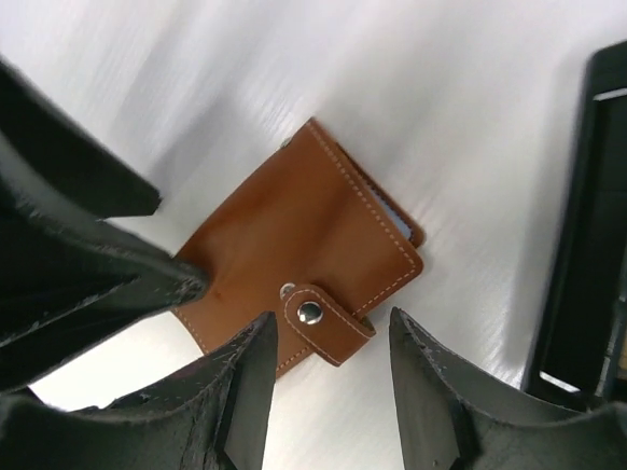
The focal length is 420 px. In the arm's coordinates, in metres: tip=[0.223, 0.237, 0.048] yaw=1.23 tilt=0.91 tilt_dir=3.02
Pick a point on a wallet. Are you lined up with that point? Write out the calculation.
Wallet: pixel (309, 243)
Spot straight below the gripper: (351, 312)
Gap right in the picture ≈ -0.019 m
Gap up in the picture ≈ 0.028 m
Picture right, in the arm's axes = (cos(yaw), sin(yaw)) = (cos(1.23), sin(1.23)) = (0.334, 0.942)
Picture up, in the arm's axes = (-sin(yaw), cos(yaw)) = (-0.942, 0.334)
Move = gap right × picture right + gap up × picture up = -0.019 × (0.334, 0.942) + 0.028 × (-0.942, 0.334) = (-0.033, -0.009) m
Target = tip + move = (0.223, 0.237) + (-0.033, -0.009) = (0.190, 0.228) m
Length of the move = √((-0.033)² + (-0.009)²) = 0.034 m
Lined up (within 0.02 m)? 0.034 ≥ 0.02, so no
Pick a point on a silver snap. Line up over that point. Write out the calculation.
Silver snap: pixel (309, 313)
Spot straight below the gripper: (351, 312)
Gap right in the picture ≈ -0.016 m
Gap up in the picture ≈ 0.000 m
Picture right, in the arm's axes = (cos(yaw), sin(yaw)) = (cos(1.23), sin(1.23)) = (0.334, 0.942)
Picture up, in the arm's axes = (-sin(yaw), cos(yaw)) = (-0.942, 0.334)
Move = gap right × picture right + gap up × picture up = -0.016 × (0.334, 0.942) + 0.000 × (-0.942, 0.334) = (-0.005, -0.015) m
Target = tip + move = (0.223, 0.237) + (-0.005, -0.015) = (0.218, 0.222) m
Length of the move = √((-0.005)² + (-0.015)²) = 0.016 m
Lined up before moving (within 0.02 m)? 0.016 < 0.02, so yes
